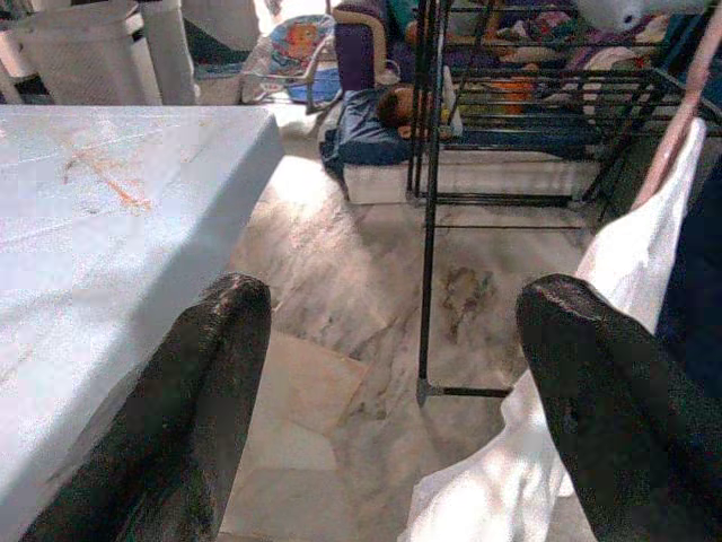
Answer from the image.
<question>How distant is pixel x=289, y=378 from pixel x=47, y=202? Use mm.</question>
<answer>794 millimeters</answer>
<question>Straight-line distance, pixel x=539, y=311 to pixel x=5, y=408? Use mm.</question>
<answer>175 millimeters</answer>
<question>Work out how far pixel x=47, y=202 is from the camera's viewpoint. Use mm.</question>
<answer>261 millimeters</answer>
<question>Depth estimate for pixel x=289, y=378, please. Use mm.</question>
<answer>1006 millimeters</answer>
